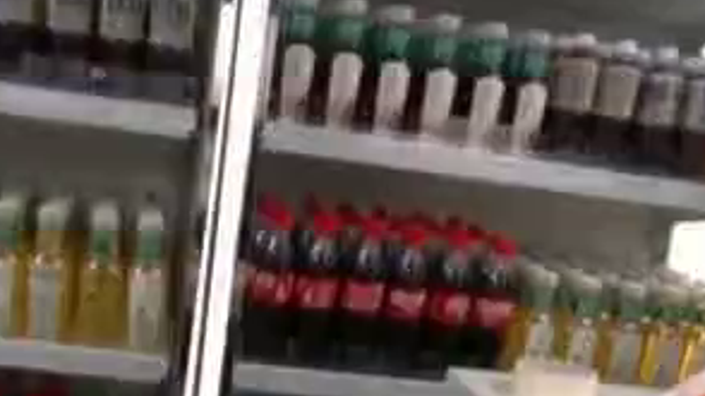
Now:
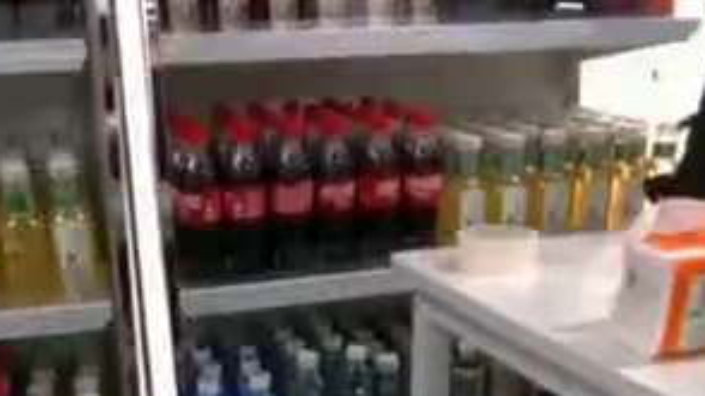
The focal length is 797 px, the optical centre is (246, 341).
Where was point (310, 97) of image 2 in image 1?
[399, 205]
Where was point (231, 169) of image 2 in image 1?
[309, 257]
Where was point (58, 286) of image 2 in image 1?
[123, 334]
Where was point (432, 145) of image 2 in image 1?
[509, 273]
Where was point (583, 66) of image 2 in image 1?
[677, 227]
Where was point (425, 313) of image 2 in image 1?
out of view
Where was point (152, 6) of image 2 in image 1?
[264, 91]
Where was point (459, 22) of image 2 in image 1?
[556, 162]
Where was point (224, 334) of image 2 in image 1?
out of view
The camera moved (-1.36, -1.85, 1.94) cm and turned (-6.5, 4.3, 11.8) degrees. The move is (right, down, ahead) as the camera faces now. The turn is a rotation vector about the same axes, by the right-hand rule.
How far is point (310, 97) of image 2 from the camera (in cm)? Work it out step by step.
Match in image 1: (399, 205)
Lens distortion: small
Corrected for the turn = (399, 205) rotated by (6.5, -4.3, -11.8) degrees = (301, 89)
Disparity in x = 301 - 310 = -9 px, too small to triangulate
Depth by eye ≈ 147.0 cm
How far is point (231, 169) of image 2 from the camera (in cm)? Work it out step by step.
Match in image 1: (309, 257)
Lens distortion: small
Corrected for the turn = (309, 257) rotated by (6.5, -4.3, -11.8) degrees = (222, 160)
Disparity in x = 222 - 231 = -9 px, too small to triangulate
Depth by eye ≈ 116.8 cm
